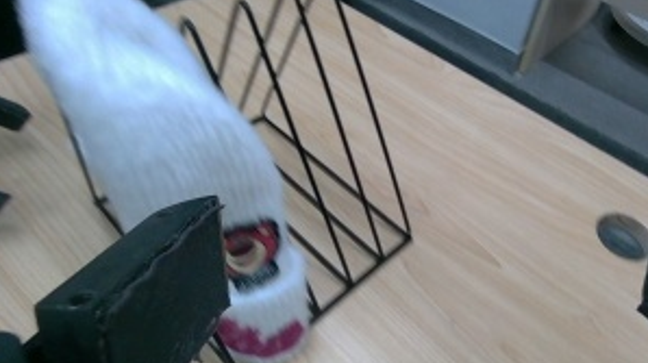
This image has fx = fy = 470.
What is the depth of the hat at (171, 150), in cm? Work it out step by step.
Actual size ≈ 6.5 cm
Edges: (105, 203), (230, 105)
Size in the image = √((230 − 105)² + (203 − 105)²) = 159 px
Distance = focal length × actual size ÷ size in the image = 470 × 6.5 ÷ 159 = 19.2 cm
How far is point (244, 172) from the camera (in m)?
0.213
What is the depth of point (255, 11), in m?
0.565
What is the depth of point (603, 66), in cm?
165.4
